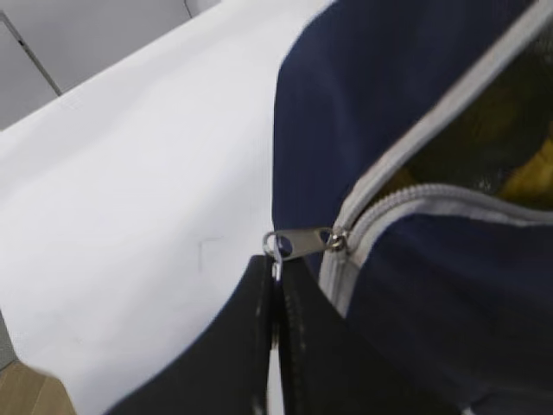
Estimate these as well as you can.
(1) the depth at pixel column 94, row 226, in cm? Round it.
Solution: 44
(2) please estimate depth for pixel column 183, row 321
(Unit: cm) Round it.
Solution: 34
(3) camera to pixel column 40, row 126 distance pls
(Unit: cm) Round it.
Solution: 61
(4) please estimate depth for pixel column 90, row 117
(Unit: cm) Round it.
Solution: 59
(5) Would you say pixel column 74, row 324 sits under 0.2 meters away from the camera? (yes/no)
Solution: no
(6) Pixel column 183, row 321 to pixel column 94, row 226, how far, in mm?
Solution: 164
